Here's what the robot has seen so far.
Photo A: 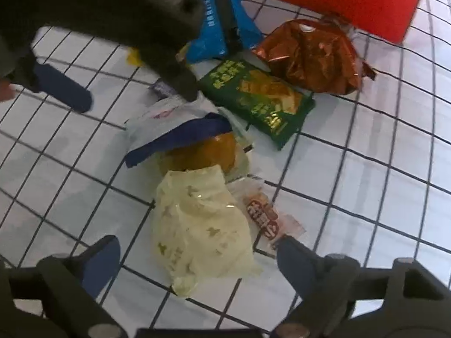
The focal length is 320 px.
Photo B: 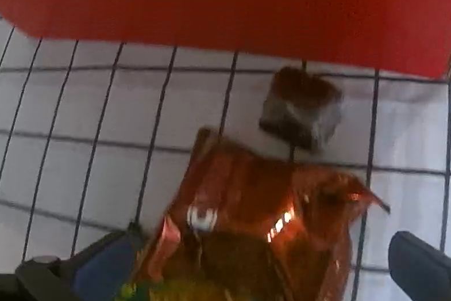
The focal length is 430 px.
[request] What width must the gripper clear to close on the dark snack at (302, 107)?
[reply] ~0.035 meters
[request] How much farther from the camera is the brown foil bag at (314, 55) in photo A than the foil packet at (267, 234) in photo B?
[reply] 0.063 meters
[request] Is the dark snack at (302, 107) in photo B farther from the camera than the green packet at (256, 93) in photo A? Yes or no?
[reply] no
